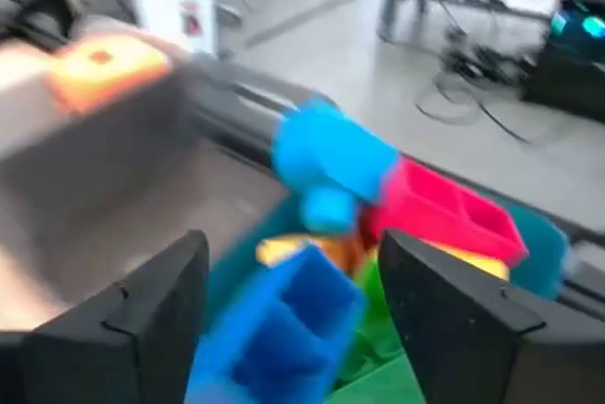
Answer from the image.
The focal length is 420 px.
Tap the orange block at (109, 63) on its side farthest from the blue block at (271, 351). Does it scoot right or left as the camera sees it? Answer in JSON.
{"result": "right"}
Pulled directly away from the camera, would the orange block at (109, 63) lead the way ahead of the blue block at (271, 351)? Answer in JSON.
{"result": "yes"}
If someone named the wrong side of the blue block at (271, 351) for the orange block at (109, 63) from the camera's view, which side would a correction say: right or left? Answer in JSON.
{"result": "left"}
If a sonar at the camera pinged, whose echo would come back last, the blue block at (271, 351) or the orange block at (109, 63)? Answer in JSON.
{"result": "the orange block"}
